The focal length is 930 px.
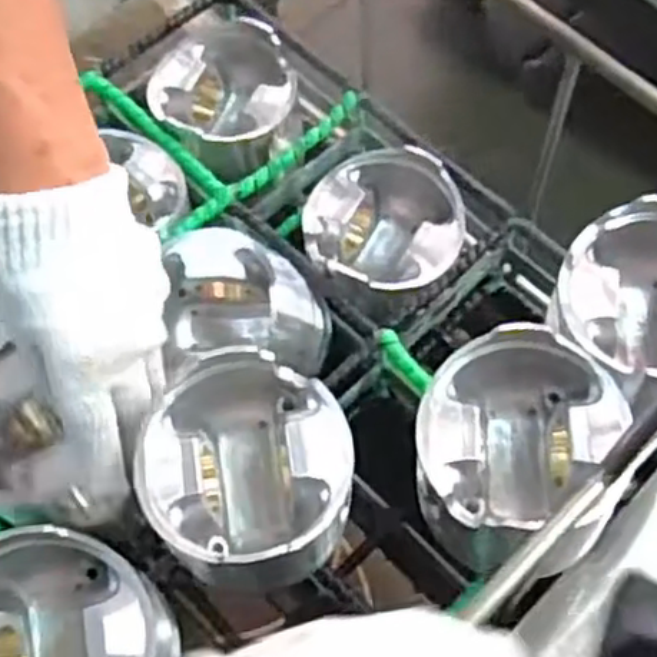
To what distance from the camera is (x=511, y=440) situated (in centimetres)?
53.6

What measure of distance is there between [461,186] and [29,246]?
0.318 m

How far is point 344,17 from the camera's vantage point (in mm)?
1731

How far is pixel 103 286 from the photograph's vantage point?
481mm

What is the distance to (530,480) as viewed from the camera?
530 millimetres

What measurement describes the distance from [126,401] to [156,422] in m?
0.029

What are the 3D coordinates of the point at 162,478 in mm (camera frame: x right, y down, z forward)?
(-85, 77, 479)

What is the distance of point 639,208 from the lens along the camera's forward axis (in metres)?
0.526

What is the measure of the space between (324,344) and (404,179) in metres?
0.147

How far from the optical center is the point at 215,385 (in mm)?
538

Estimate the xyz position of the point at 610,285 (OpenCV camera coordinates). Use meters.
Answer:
(0.159, -0.024, 0.519)

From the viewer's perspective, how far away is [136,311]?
0.499m

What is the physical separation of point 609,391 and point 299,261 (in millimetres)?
239

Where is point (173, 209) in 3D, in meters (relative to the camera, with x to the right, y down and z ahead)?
(-0.110, -0.085, 0.665)

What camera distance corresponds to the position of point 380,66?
1.746 meters

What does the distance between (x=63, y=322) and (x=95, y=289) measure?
0.078 feet

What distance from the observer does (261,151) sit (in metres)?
0.706
